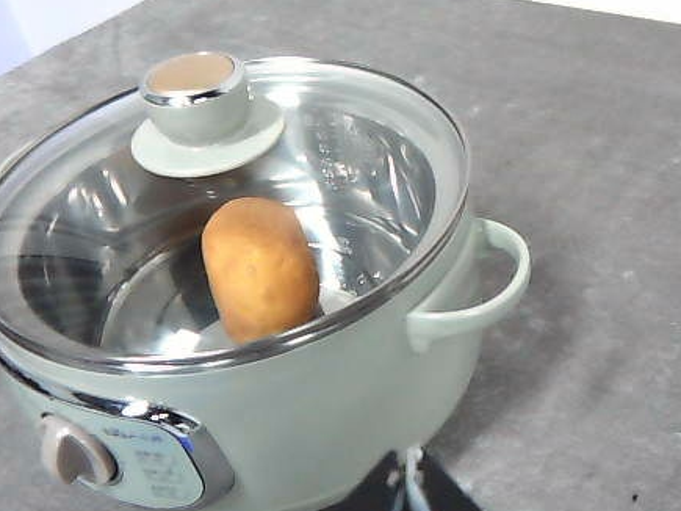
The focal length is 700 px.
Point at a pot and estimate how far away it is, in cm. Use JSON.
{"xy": [187, 424], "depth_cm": 28.0}
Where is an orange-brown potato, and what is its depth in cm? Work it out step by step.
Position in the image: (257, 254)
Endpoints: (210, 281), (309, 248)
Size in the image = sqrt((309 - 210)^2 + (281 - 248)^2) = 104 px
Real size: about 5.3 cm
Distance from the camera = focal length * real size / size in the image = 700 * 5.3 / 104 = 35.7 cm
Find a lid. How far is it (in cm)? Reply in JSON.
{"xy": [86, 262], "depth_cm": 38.0}
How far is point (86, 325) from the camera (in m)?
0.373
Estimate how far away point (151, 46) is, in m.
0.793
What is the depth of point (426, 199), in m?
0.358
